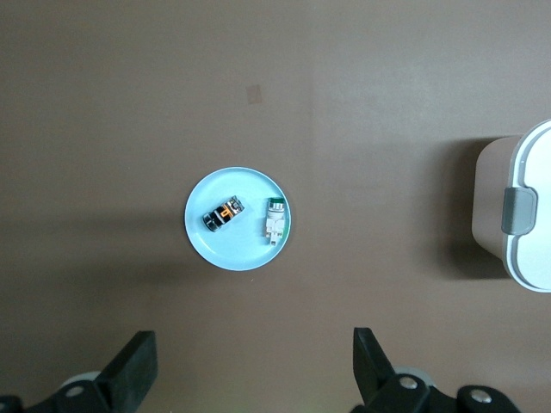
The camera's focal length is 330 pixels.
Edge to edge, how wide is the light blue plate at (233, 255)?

approximately 7.4 inches

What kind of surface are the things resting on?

They are on a plain, smooth, brownish-grey surface.

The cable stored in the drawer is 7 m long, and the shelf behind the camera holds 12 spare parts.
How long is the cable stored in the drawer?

7 m

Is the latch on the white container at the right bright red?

No, the latch on the container is grey.

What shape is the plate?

The plate is round.

